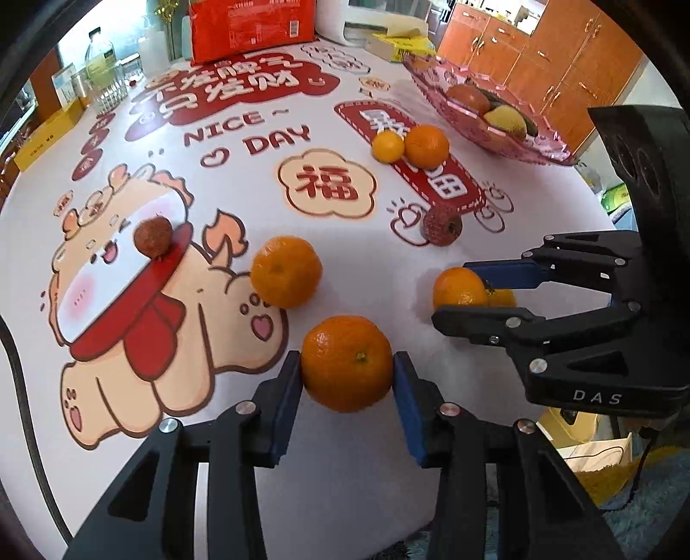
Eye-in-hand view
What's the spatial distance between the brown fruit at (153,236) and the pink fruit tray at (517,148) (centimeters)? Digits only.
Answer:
33.6
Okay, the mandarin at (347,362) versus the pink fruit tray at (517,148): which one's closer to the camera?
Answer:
mandarin
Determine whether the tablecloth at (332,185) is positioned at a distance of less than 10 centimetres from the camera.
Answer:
No.
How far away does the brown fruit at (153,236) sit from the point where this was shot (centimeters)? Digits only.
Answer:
14.0
